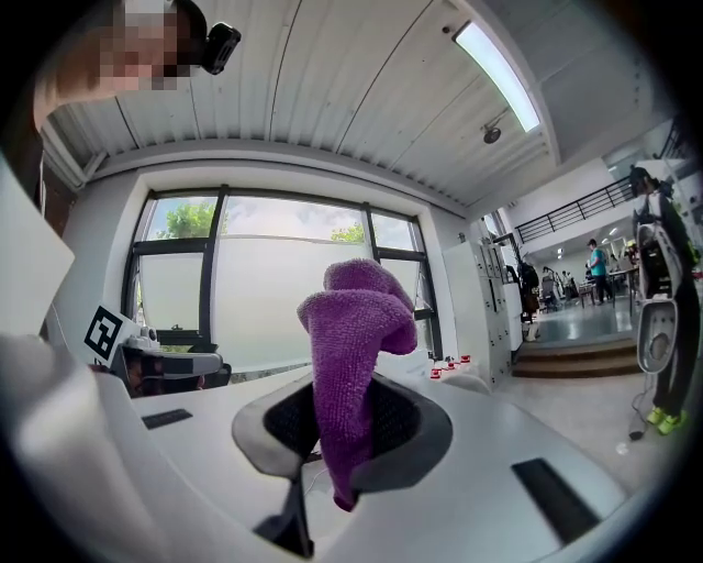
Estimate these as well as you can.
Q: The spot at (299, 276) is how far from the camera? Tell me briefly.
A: About 5 ft.
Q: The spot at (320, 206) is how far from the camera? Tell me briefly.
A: About 6 ft.
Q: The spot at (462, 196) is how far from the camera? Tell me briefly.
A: About 8 ft.
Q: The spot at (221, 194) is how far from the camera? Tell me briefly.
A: About 4 ft.
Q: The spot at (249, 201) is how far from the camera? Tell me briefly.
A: About 5 ft.
